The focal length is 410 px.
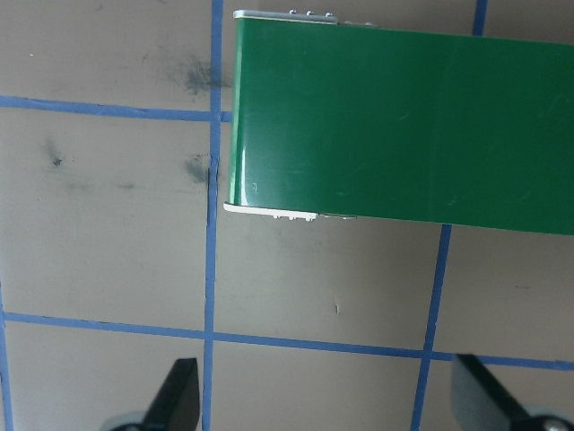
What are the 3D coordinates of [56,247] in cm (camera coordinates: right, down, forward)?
(-25.6, 3.7, 44.8)

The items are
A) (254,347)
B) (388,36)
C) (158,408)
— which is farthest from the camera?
(254,347)

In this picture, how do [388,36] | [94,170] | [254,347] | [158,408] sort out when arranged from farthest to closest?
[254,347], [94,170], [388,36], [158,408]

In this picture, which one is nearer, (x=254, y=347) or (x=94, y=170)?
(x=94, y=170)

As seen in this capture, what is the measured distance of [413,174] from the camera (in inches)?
13.36

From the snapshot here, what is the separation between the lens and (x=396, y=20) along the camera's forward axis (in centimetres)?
38.3

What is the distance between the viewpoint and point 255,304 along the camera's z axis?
45.0 centimetres

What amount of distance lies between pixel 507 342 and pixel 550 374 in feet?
0.207

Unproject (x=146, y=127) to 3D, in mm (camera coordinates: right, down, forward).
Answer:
(-146, -86, 416)

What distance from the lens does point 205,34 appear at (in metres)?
0.394

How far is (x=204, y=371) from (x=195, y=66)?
12.93 inches

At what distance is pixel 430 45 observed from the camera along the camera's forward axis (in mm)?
320

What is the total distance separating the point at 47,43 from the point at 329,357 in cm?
43.4

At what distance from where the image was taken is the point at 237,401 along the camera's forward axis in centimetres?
47.7

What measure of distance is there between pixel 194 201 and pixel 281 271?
0.384 feet

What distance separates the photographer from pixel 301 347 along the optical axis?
45.8cm

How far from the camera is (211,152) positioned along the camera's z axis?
41.8 centimetres

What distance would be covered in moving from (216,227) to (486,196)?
0.847 feet

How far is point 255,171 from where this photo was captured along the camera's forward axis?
0.346 meters

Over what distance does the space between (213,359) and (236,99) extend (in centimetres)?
29.1

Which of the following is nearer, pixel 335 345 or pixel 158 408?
pixel 158 408

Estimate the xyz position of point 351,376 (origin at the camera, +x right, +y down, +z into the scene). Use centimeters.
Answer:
(6.6, 18.2, 46.2)
